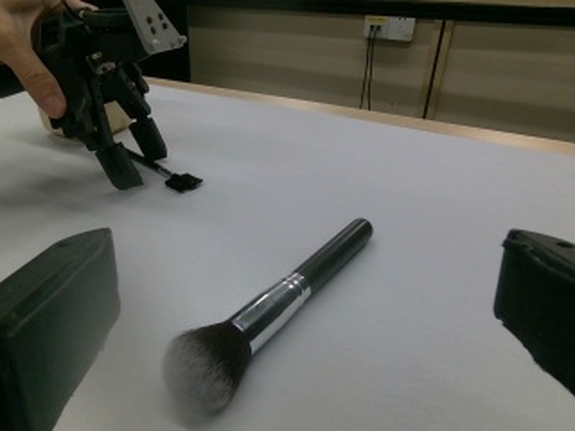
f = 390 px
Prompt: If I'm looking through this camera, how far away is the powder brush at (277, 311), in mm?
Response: 201 mm from the camera.

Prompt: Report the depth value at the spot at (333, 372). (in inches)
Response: Its depth is about 7.4 in.

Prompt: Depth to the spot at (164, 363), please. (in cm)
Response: The depth is 16.8 cm.

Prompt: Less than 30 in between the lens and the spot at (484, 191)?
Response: Yes.

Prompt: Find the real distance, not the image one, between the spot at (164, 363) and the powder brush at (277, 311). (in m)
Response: 0.061 m

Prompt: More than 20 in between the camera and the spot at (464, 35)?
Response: Yes.

